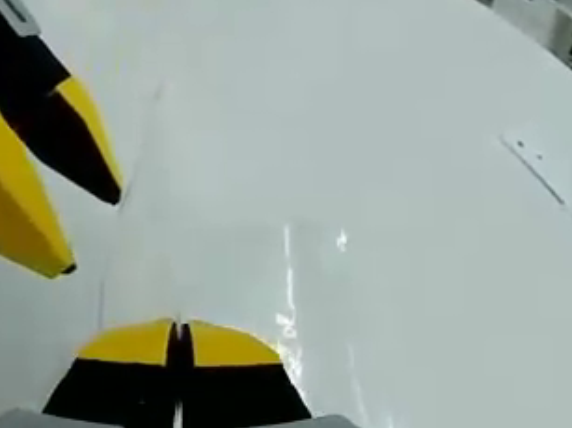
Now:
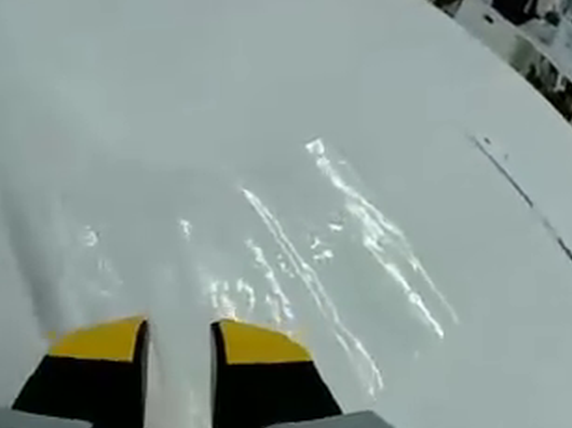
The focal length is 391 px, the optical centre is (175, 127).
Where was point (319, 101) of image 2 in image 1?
[359, 127]
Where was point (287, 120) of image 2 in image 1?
[330, 150]
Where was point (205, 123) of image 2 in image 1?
[259, 163]
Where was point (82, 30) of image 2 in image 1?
[143, 81]
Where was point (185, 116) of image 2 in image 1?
[241, 158]
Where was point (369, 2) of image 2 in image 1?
[405, 6]
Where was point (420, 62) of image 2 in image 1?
[455, 66]
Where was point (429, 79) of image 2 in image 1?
[464, 84]
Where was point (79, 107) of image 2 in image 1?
[150, 158]
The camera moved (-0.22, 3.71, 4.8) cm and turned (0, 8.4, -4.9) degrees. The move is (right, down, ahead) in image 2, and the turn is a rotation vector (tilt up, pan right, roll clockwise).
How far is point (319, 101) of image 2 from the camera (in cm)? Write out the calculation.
Match in image 1: (359, 127)
Lens distortion: too large to triangulate
Estimated depth ≈ 34.2 cm
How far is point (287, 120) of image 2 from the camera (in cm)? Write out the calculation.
Match in image 1: (330, 150)
Lens distortion: too large to triangulate
Estimated depth ≈ 30.9 cm
